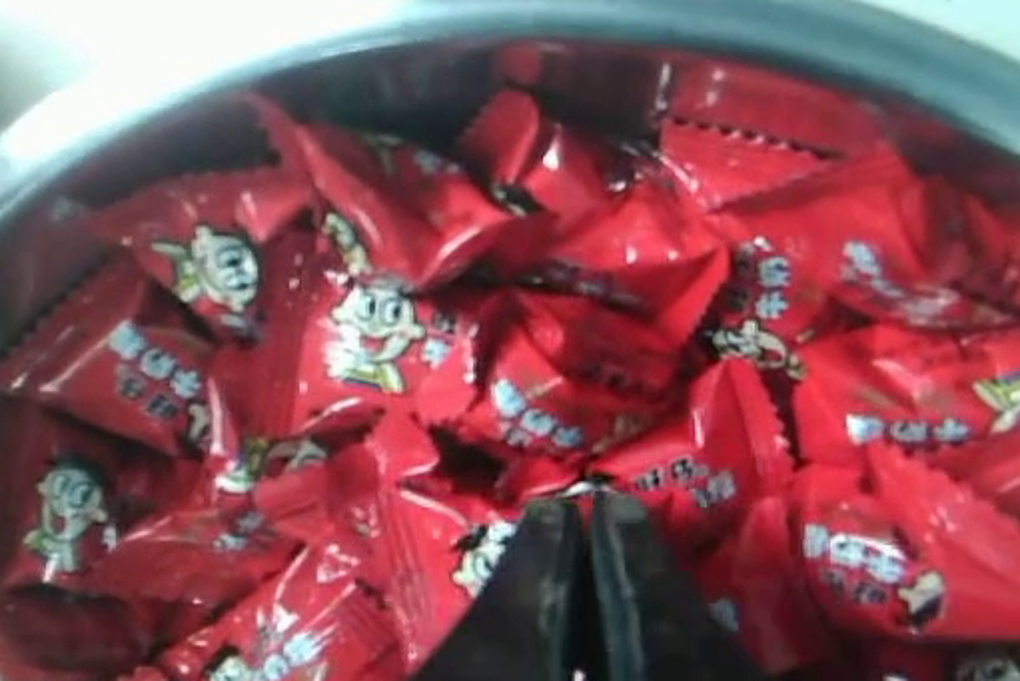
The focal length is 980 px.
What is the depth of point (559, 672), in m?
0.080
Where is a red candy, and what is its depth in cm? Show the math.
Pixel: (116, 358)
Endpoints: (53, 314), (188, 441)
Span in pixels = sqrt((188 - 53)^2 + (441 - 314)^2) = 185 px
True span: about 2.5 cm
Depth = focal length * true span / span in pixels = 980 * 2.5 / 185 = 13.2 cm
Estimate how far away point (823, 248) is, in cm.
11.1
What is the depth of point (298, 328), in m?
0.134
